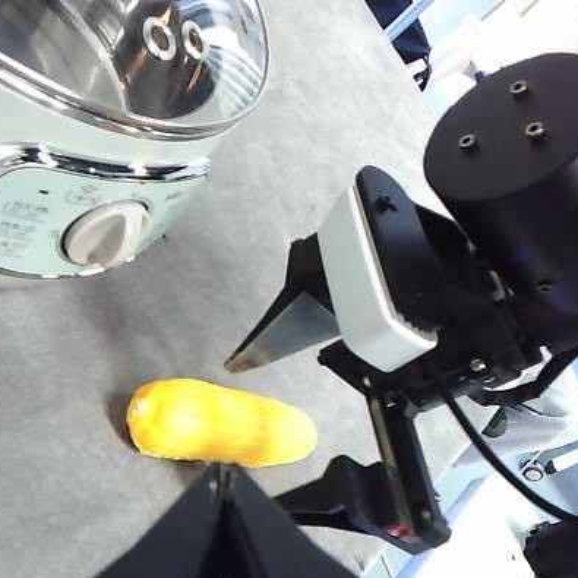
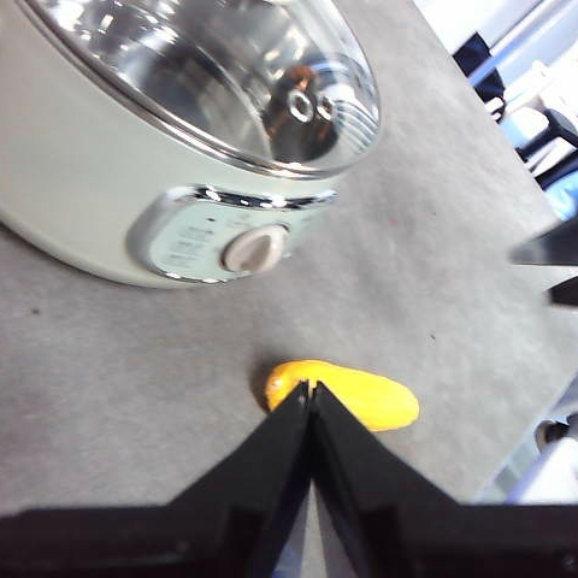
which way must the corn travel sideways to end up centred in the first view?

right

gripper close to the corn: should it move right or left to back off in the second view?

left

